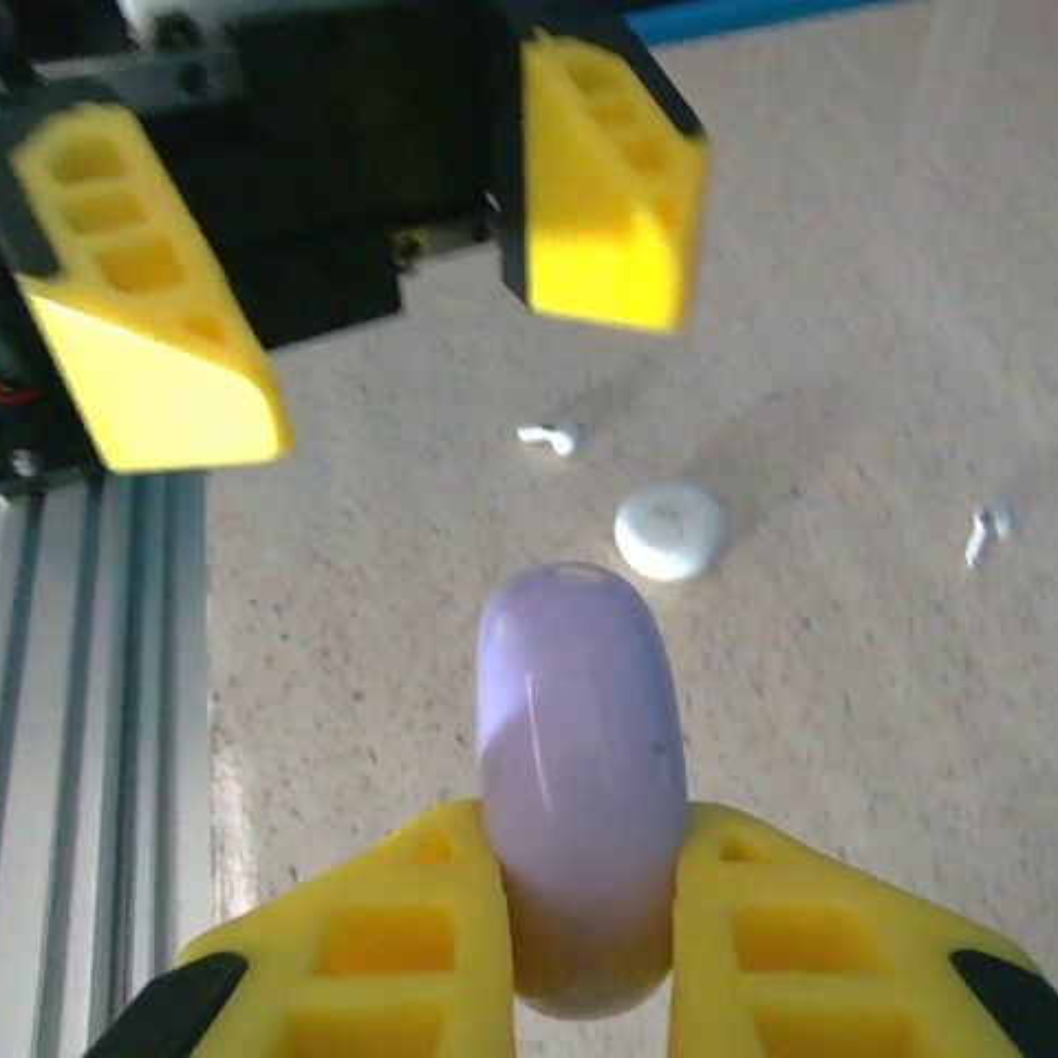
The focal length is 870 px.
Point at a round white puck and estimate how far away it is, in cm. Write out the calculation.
Pixel: (673, 527)
Edges: (616, 532), (726, 532)
Size in pixels = 726 - 616 = 110 px
Physical size ≈ 4.9 cm
Depth = focal length × physical size / size in pixels = 870 × 4.9 / 110 = 38.8 cm
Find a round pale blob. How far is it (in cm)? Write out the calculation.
Pixel: (580, 717)
Edges: (564, 564), (603, 1014)
Size in pixels = √((603 - 564)² + (1014 - 564)²) = 452 px
Physical size ≈ 4.4 cm
Depth = focal length × physical size / size in pixels = 870 × 4.4 / 452 = 8.5 cm
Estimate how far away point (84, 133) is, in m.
0.138
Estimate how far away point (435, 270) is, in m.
0.534
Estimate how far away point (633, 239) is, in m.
0.157
